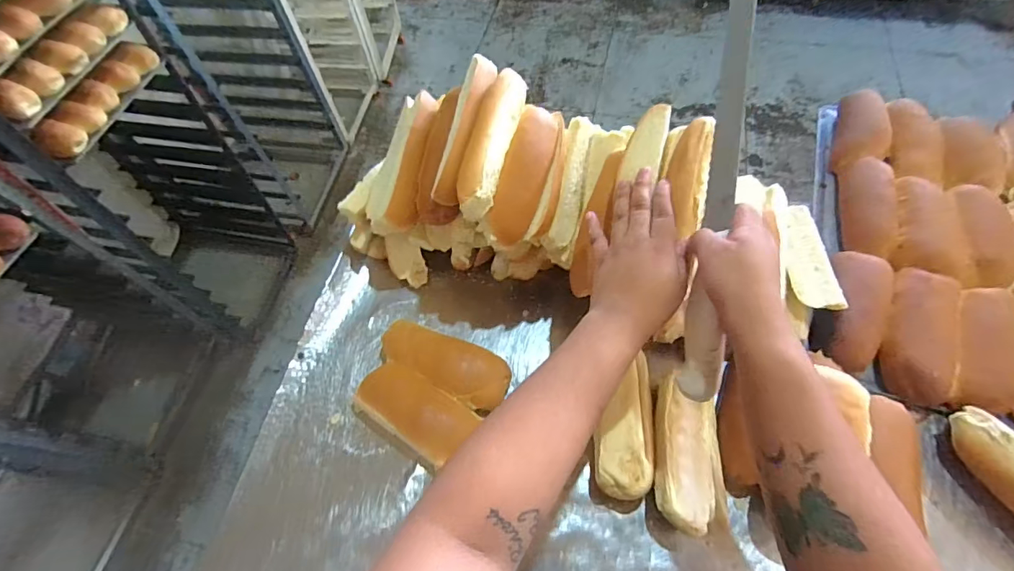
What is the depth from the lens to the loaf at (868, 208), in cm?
59.6
